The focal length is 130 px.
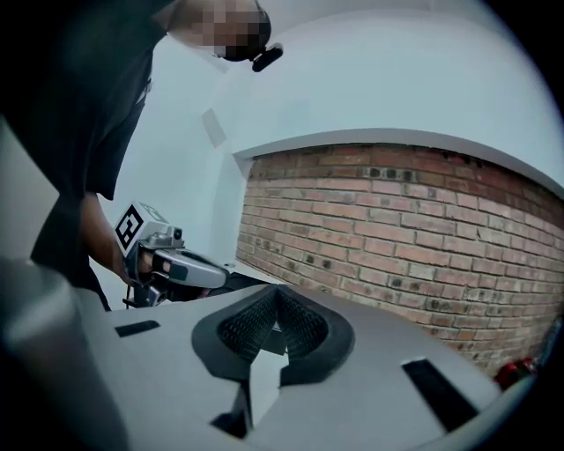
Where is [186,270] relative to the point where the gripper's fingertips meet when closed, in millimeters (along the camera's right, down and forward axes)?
(-118, 12, 43)

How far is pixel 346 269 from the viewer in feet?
1.64

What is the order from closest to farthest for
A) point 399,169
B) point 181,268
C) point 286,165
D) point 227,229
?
1. point 181,268
2. point 399,169
3. point 286,165
4. point 227,229

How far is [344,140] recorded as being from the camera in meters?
0.47

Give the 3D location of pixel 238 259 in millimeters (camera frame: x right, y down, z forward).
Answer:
(-285, 255, 859)

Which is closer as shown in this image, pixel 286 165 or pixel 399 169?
pixel 399 169

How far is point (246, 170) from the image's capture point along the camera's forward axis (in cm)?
85.6

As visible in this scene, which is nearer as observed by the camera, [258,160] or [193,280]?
[193,280]

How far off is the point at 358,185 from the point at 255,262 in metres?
0.68

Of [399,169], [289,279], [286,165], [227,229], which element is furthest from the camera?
[227,229]

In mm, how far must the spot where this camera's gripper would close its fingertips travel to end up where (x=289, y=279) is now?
587

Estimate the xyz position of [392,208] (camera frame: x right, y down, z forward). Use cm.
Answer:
(43.2, -5.2, 42.3)

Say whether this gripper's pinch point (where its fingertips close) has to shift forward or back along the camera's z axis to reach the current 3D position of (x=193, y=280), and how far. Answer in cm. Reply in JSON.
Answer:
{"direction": "forward", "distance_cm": 4.6}

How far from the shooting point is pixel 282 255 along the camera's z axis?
674 millimetres

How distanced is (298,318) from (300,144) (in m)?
0.65

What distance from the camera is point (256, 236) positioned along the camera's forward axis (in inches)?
30.96

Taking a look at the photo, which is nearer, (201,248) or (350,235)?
(350,235)

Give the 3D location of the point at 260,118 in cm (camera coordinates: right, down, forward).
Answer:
(-11.4, -58.8, 64.0)

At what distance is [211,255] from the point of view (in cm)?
74.8

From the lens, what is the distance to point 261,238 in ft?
2.50

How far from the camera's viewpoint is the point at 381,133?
35.6 cm

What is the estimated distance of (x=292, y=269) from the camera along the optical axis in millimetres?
636

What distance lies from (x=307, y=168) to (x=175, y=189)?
0.75 meters

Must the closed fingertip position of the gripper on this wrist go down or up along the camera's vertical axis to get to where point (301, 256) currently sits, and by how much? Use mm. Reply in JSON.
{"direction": "down", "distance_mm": 114}

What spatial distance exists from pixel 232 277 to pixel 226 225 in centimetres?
43.8

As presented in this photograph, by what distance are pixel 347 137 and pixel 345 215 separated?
0.32m

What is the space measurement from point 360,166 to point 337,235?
1.035 feet
